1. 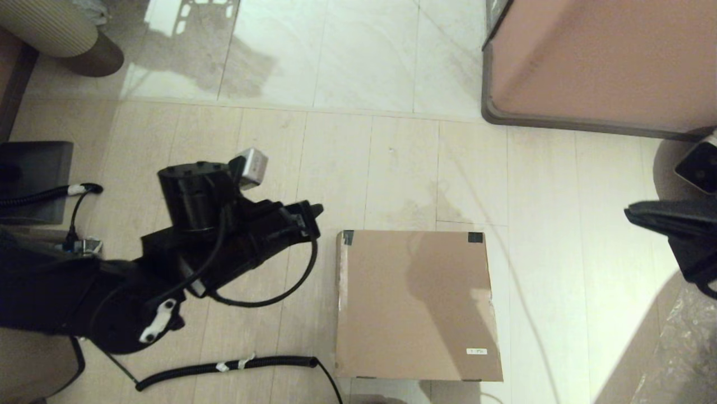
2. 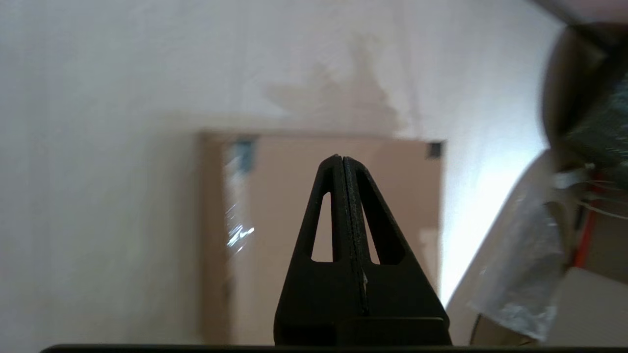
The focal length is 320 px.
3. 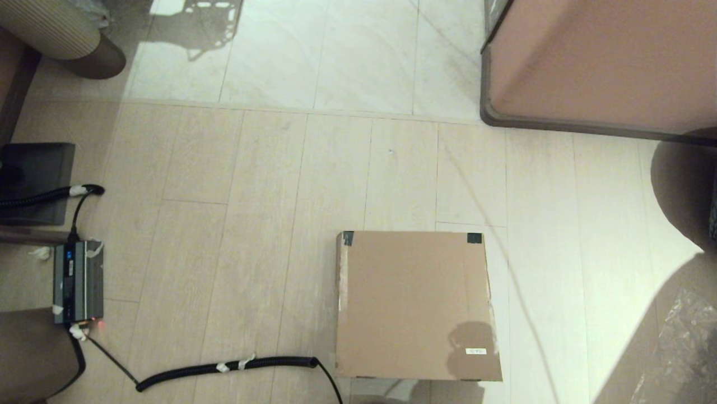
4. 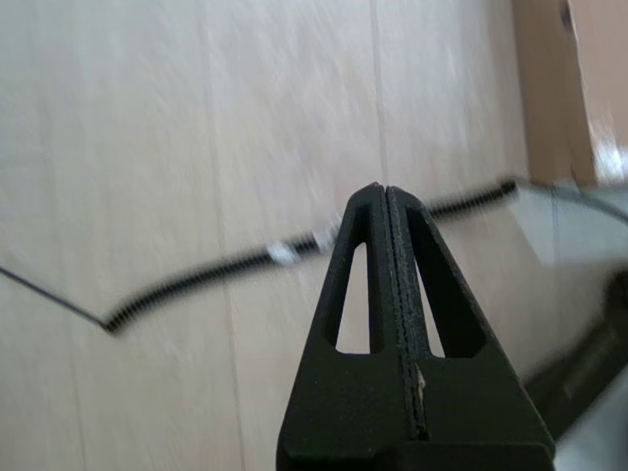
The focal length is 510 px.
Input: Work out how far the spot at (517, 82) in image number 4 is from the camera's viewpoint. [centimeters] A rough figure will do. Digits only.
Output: 59
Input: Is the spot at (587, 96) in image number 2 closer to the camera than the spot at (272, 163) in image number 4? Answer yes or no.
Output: No.
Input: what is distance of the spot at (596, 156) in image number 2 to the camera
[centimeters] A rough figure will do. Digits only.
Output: 81
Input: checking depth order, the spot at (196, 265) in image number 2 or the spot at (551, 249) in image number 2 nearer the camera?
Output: spot at (196, 265) in image number 2
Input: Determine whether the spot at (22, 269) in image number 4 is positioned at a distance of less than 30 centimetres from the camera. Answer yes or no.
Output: No.
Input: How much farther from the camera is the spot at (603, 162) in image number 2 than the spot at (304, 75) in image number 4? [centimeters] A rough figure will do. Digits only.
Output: 20
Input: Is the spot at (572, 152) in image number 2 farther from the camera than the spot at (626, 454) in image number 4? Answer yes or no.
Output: Yes.
